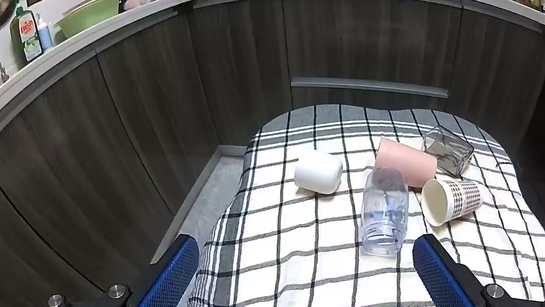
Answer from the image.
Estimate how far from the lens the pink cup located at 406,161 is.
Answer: About 0.404 m
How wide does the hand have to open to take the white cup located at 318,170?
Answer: About 0.075 m
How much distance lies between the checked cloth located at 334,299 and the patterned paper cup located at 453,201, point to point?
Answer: About 0.216 m
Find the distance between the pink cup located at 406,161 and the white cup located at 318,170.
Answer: About 0.146 m
